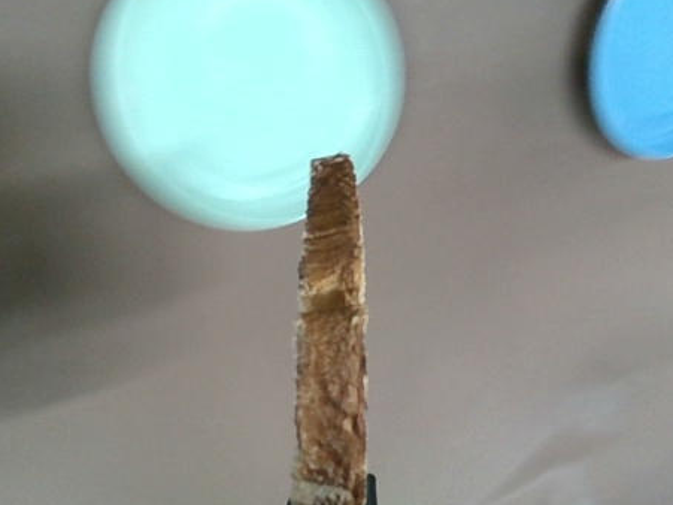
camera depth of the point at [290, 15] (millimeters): 409
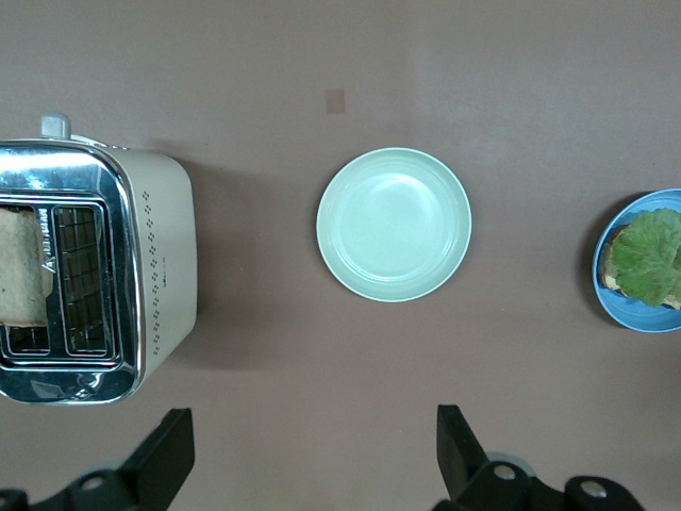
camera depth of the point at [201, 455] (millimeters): 609
